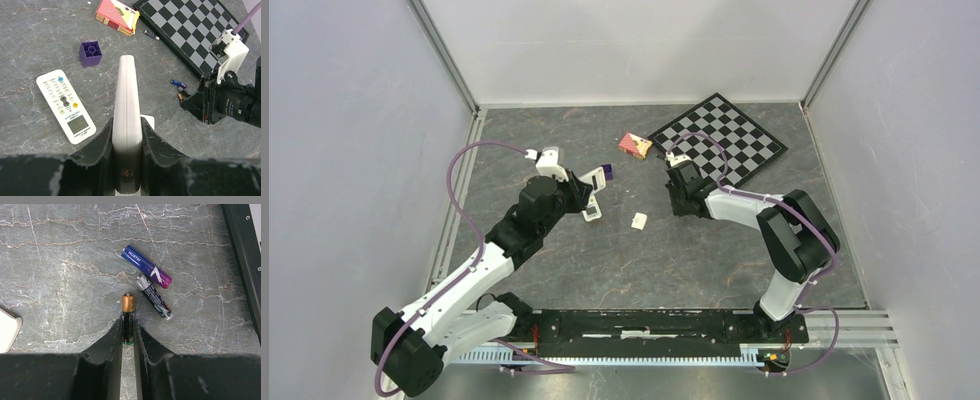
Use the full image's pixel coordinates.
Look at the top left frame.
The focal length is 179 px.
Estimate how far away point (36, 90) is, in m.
0.31
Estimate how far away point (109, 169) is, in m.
0.09
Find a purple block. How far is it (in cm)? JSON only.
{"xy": [90, 54], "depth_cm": 33.1}
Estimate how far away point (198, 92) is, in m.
0.35
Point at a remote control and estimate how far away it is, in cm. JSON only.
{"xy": [66, 106], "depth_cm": 30.1}
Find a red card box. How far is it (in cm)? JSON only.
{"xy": [117, 16], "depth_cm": 40.3}
